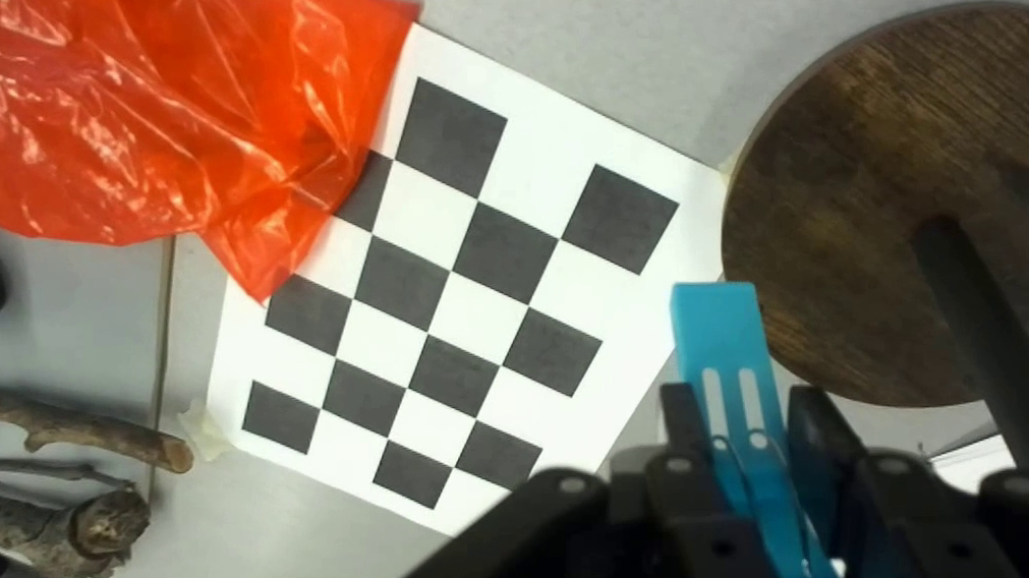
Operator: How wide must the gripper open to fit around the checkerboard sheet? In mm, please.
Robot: About 174 mm
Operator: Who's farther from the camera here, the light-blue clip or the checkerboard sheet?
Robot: The checkerboard sheet
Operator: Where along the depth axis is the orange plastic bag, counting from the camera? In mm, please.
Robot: About 308 mm
